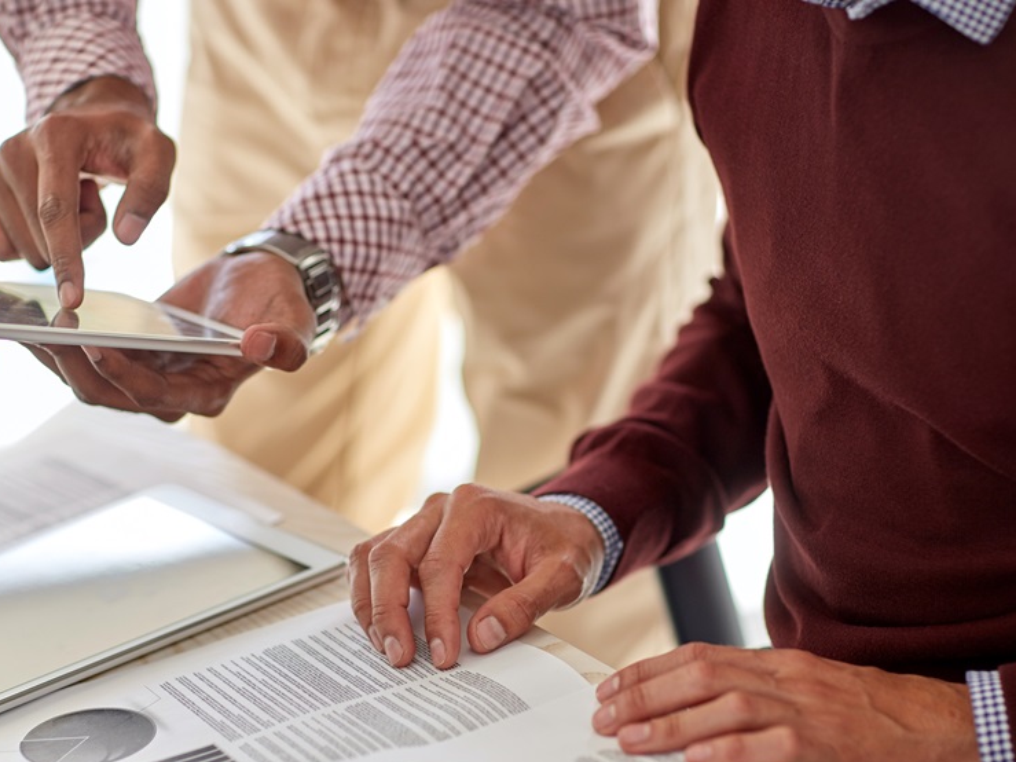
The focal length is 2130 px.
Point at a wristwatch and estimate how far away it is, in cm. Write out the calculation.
Location: (308, 275)
Endpoints: (264, 230), (337, 330)
Size in the image = sqrt((337 - 264)^2 + (330 - 230)^2) = 124 px
True size ≈ 7.7 cm
Distance from the camera = focal length * true size / size in the image = 2130 * 7.7 / 124 = 132.3 cm
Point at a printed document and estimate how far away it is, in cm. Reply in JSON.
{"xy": [242, 728], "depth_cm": 97.6}
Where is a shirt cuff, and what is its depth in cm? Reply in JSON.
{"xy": [994, 746], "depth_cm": 95.1}
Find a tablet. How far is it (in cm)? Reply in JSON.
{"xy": [66, 601], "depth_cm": 111.1}
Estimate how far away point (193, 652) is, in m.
1.063
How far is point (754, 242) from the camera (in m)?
1.128
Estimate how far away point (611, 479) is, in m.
1.197
